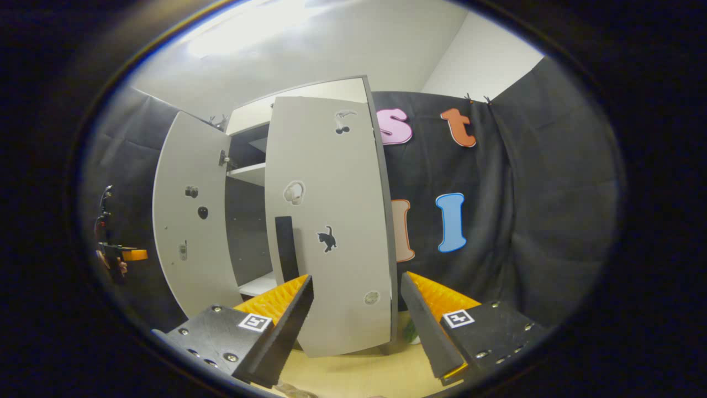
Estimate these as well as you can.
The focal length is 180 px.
the point at 484,299 → the point at 486,287 length (mm) = 105
the point at 329,139/the point at 486,287 closer to camera = point at 329,139
the point at 463,213 ↔ the point at 322,279 distance (mm) = 731
est. distance the point at 455,219 to the point at 489,242 (mm) = 267
depth offset the point at 489,242 relative to the point at 322,279 (mm) = 361
